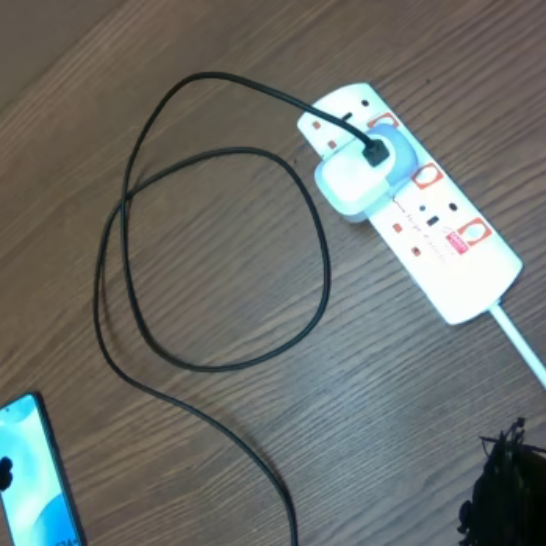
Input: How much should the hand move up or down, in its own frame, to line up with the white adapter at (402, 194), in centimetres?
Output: Down: 2.8cm.
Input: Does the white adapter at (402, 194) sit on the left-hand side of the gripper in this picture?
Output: Nope
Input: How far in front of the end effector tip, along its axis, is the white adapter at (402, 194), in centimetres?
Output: About 29.6cm.
